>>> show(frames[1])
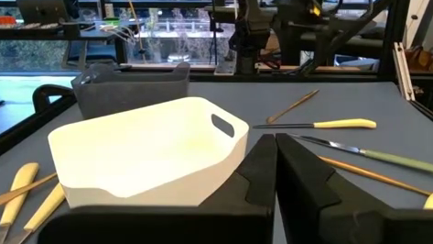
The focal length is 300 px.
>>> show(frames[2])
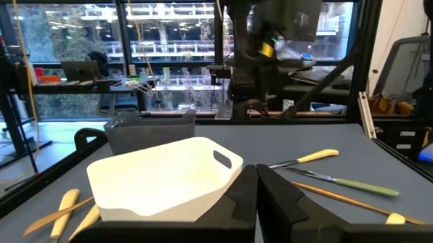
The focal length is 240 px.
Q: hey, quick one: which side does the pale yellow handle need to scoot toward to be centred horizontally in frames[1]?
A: right
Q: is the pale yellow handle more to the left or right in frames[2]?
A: left
